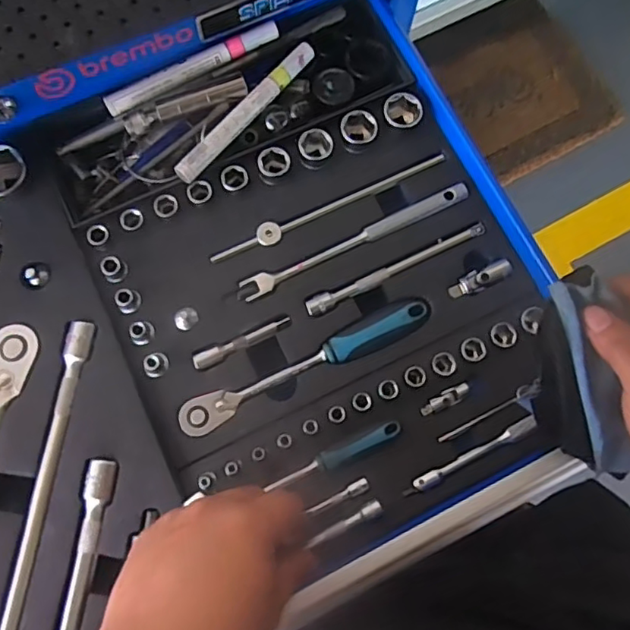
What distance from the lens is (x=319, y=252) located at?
0.418m

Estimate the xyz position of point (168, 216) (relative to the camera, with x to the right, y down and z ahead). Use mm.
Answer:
(-107, -72, 417)

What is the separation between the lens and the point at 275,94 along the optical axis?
1.403 feet

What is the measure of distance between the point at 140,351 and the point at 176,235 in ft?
0.289

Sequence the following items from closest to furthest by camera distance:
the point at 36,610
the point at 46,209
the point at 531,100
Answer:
the point at 36,610, the point at 46,209, the point at 531,100

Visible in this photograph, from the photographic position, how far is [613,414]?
321 mm

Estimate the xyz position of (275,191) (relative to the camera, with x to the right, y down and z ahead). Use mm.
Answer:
(-30, -92, 424)

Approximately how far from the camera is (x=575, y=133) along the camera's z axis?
4.573 ft

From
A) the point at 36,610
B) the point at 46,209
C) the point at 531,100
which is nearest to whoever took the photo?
the point at 36,610

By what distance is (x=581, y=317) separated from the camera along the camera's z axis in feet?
1.041

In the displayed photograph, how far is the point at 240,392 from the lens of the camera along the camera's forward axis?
0.395m

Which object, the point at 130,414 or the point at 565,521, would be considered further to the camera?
the point at 565,521

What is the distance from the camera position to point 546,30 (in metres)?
1.458

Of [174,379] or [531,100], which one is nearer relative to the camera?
[174,379]

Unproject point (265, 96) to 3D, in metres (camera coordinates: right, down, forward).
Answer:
(-0.037, -0.163, 0.425)

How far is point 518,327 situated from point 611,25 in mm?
1769

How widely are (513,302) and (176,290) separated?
0.244 metres

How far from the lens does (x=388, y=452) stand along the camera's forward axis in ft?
1.253

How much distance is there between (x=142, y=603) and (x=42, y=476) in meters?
0.145

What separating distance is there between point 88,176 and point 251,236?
13.4 centimetres

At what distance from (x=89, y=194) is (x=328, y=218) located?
18.2cm

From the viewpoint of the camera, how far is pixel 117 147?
1.449ft

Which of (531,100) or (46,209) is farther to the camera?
(531,100)
